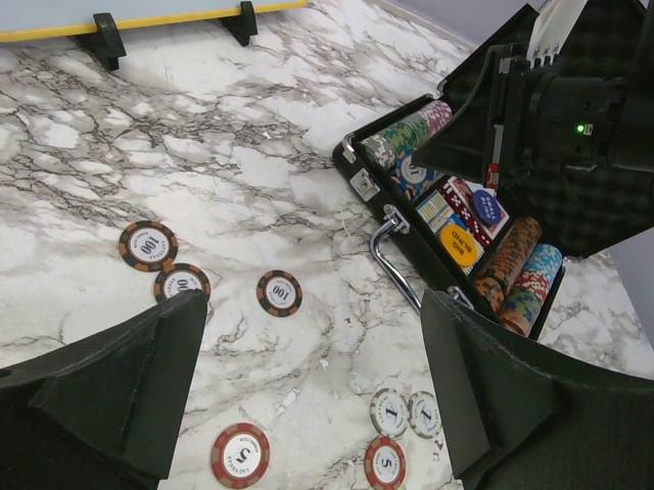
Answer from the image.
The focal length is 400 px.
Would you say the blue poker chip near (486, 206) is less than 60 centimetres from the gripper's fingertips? yes
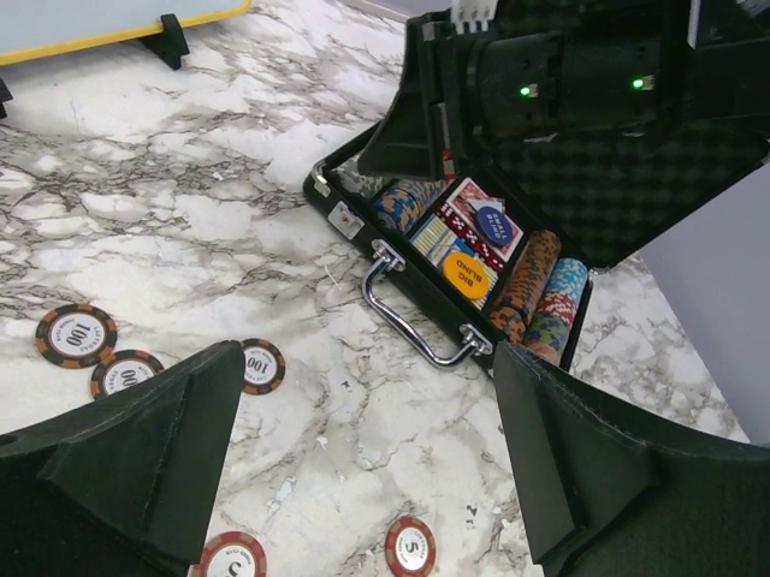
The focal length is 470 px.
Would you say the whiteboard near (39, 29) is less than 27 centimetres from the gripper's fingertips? no
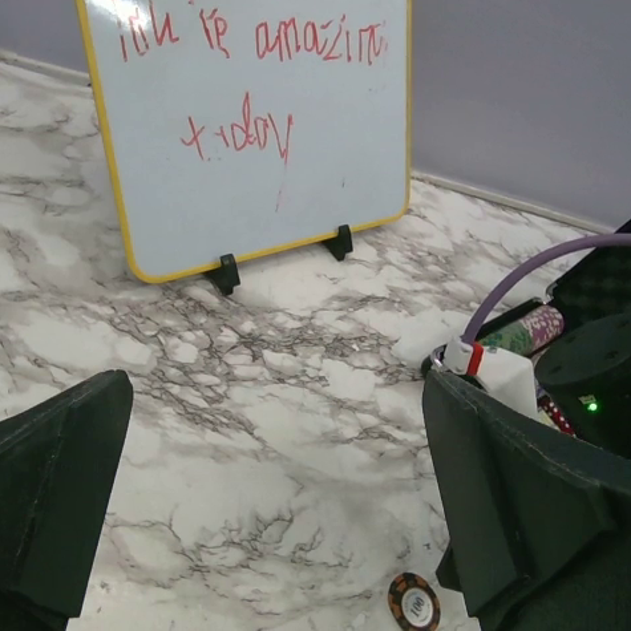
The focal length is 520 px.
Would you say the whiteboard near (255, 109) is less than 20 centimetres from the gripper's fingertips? no
